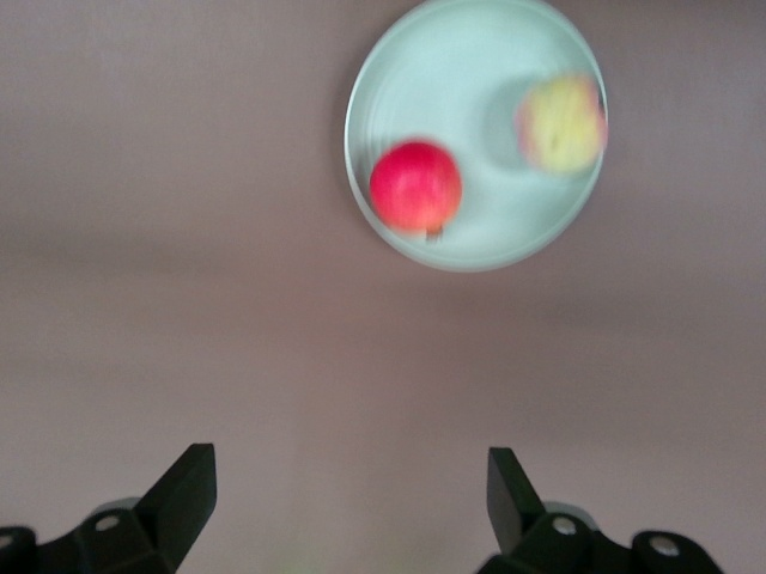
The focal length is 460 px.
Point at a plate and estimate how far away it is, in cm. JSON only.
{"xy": [395, 73], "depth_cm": 39.1}
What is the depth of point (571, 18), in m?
0.39
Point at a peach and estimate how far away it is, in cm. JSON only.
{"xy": [559, 121], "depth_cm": 36.1}
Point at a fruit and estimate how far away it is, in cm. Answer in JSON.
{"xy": [415, 188], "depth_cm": 36.5}
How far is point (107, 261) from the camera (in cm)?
45.6
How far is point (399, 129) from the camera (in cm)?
41.3
